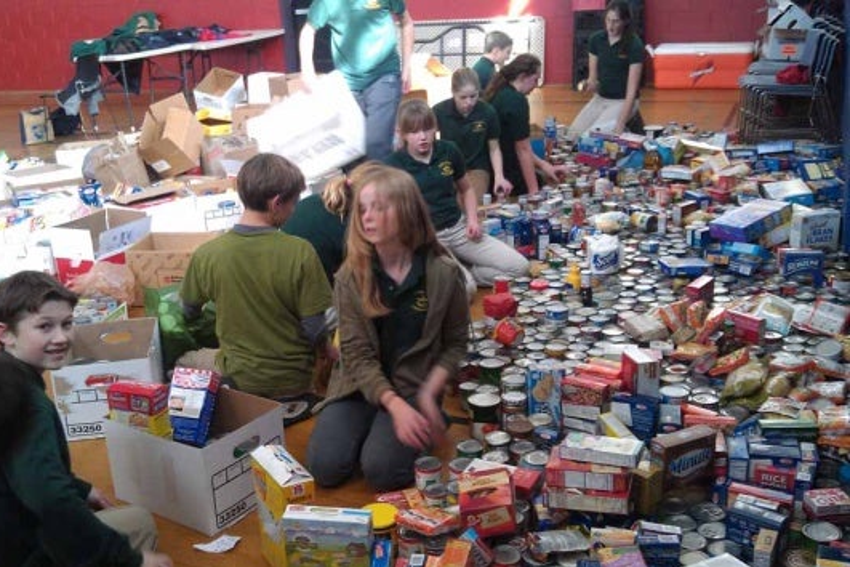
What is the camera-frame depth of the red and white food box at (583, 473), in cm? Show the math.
Edge pixels: (547, 463), (628, 487)
Actual size parallel to the image plane: about 23.1 cm
Size in the image = sqrt((628 - 547)^2 + (487 - 463)^2) = 84 px
Focal length: about 910 px
Distance = focal length * actual size / size in the image = 910 * 23.1 / 84 = 250.2 cm
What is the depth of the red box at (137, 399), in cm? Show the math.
Edge pixels: (106, 393), (167, 400)
Actual size parallel to the image plane: about 18.8 cm
Size in the image = sqrt((167 - 106)^2 + (400 - 393)^2) = 61 px
Distance = focal length * actual size / size in the image = 910 * 18.8 / 61 = 280.5 cm
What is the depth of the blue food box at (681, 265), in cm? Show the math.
Edge pixels: (658, 265), (711, 266)
Actual size parallel to the image plane: about 24.6 cm
Size in the image = sqrt((711 - 658)^2 + (266 - 265)^2) = 53 px
Distance = focal length * actual size / size in the image = 910 * 24.6 / 53 = 422.4 cm
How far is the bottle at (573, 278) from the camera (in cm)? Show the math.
Edge pixels: (572, 260), (574, 290)
Actual size parallel to the image plane: about 14.1 cm
Size in the image = sqrt((574 - 572)^2 + (290 - 260)^2) = 30 px
Distance = focal length * actual size / size in the image = 910 * 14.1 / 30 = 427.7 cm
